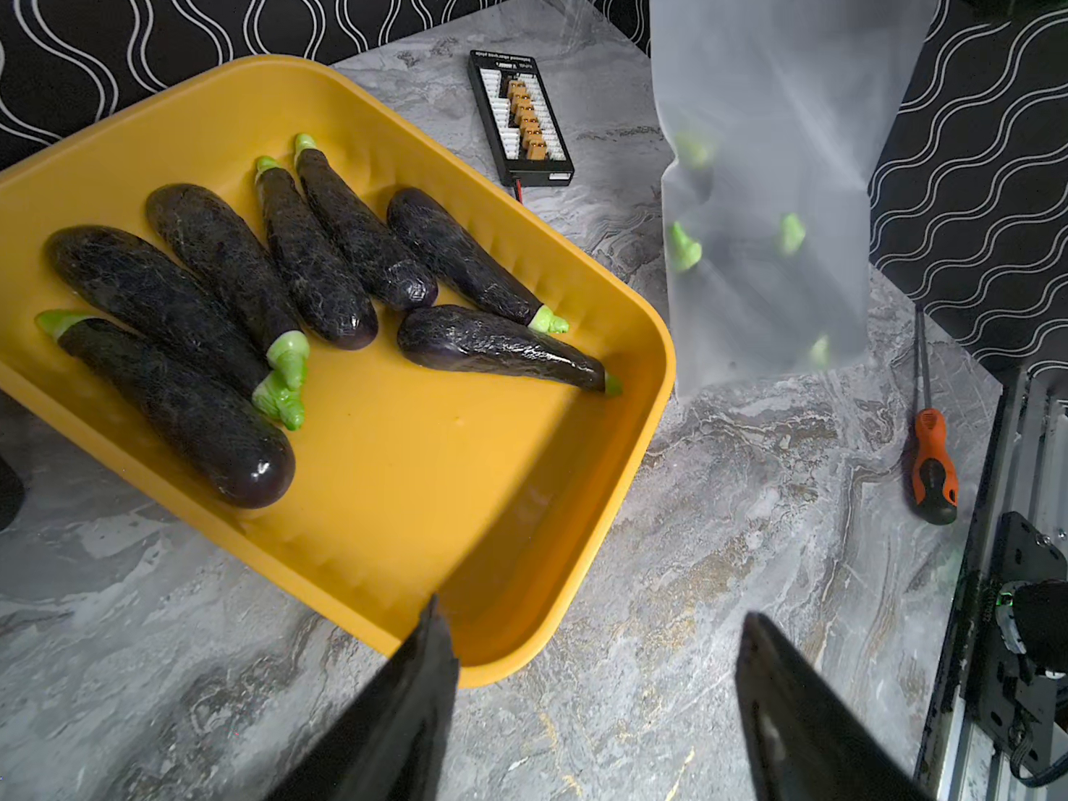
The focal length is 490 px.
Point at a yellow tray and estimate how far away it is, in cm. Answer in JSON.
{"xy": [462, 484], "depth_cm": 32.2}
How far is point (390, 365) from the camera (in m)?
0.338
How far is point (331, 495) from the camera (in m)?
0.294
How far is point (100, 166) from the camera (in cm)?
27.4
